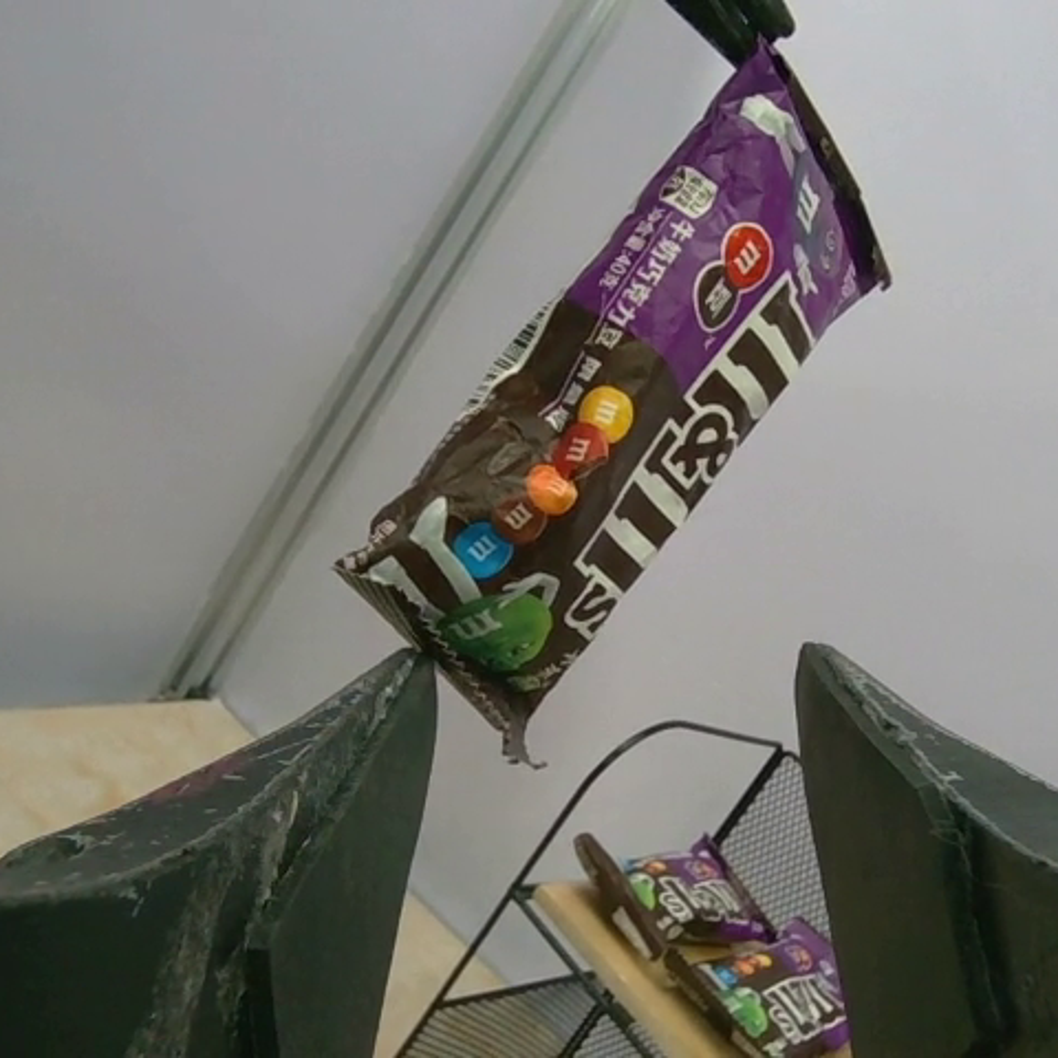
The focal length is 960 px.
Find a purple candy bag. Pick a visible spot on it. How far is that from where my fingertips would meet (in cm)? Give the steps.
Where the fingertips would meet: at (616, 667), depth ≈ 14.9 cm
Purple candy bag: at (638, 380), depth ≈ 14.4 cm
Ahead = object depth - fingertip depth = 14.4 - 14.9 = -0.5 cm
Right of the fingertips ≈ 0.3 cm
Down from the fingertips ≈ -4.4 cm
Distance = sqrt(ahead^2 + right^2 + down^2) = sqrt((-0.5)^2 + 0.3^2 + (-4.4)^2) = 4.4 cm
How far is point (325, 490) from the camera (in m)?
0.755
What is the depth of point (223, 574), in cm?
74.8
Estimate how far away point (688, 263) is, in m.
0.148
